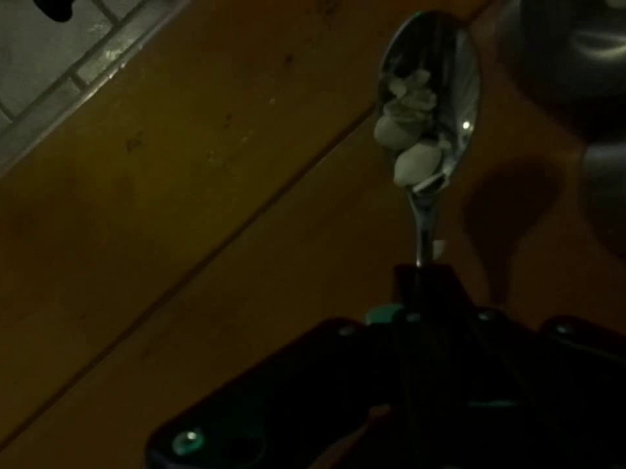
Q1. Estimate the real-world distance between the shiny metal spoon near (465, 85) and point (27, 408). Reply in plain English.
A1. Measured in 3D, the distance from the shiny metal spoon near (465, 85) to point (27, 408) is 22.1cm.

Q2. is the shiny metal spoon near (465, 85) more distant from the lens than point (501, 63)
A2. no

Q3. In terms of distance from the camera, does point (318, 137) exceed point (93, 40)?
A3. no

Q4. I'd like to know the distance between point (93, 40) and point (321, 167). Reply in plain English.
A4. Measured in 3D, the distance from point (93, 40) to point (321, 167) is 103.8cm.

